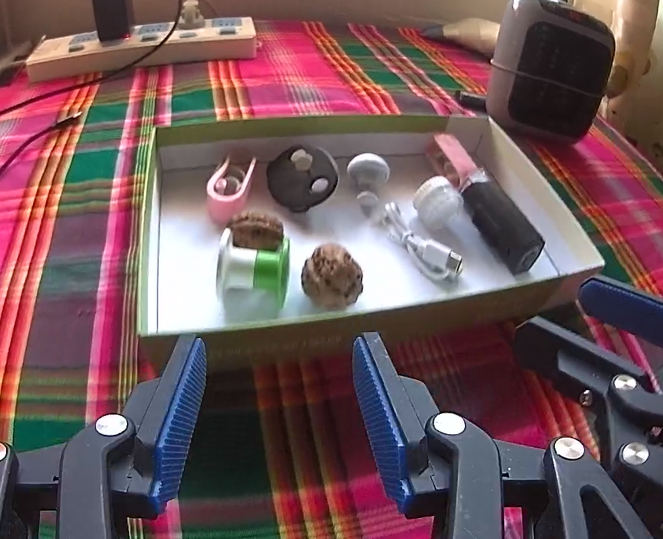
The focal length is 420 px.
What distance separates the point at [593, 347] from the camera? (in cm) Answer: 11.3 centimeters or so.
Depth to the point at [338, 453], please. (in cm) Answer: 16.0 centimeters.
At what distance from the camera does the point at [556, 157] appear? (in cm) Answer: About 33.9 centimeters.
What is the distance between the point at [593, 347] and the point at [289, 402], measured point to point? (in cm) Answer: Roughly 12.1 centimeters in a straight line.
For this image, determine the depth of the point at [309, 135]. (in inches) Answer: Looks like 10.2 inches.
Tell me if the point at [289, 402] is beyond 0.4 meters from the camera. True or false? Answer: false
